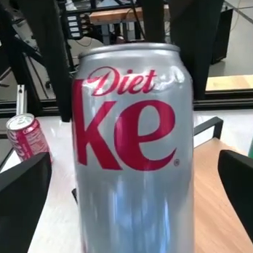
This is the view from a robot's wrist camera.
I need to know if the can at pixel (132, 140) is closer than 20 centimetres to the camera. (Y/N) Y
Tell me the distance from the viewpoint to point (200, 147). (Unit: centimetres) 31.2 centimetres
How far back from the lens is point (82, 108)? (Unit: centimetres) 10.5 centimetres
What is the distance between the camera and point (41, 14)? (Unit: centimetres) 10.3 centimetres
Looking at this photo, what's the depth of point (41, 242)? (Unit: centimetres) 38.6 centimetres
